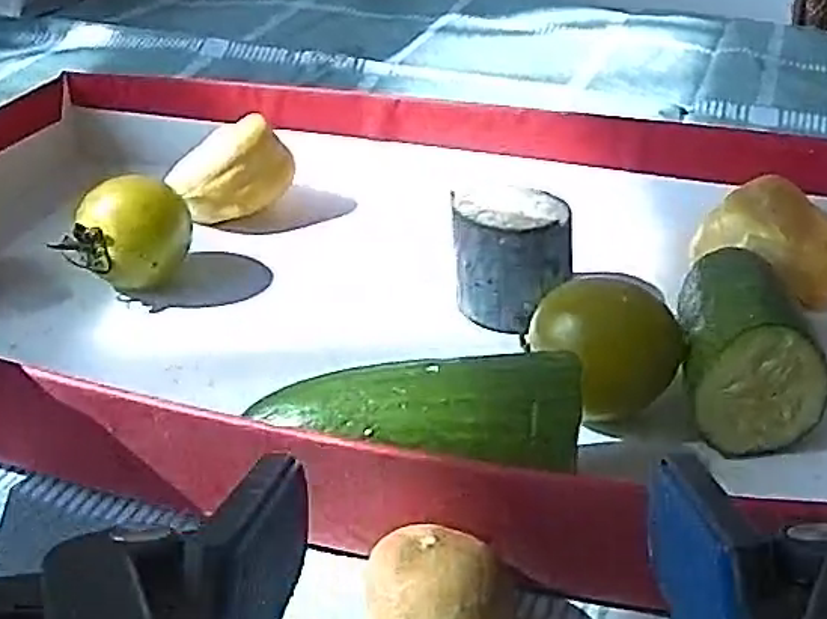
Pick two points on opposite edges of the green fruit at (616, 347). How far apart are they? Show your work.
Actual size: about 3.6 cm
Endpoints: (563, 282), (657, 397)
Apparent size = sqrt((657 - 563)^2 + (397 - 282)^2) = 149 px
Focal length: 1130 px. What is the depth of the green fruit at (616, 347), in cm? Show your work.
Distance = focal length * actual size / apparent size = 1130 * 3.6 / 149 = 27.3 cm
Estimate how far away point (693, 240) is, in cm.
32.9
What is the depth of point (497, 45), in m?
0.581
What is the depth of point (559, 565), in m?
0.211
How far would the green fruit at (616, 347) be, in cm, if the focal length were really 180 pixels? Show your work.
Distance = focal length * actual size / apparent size = 180 * 3.6 / 149 = 4.3 cm
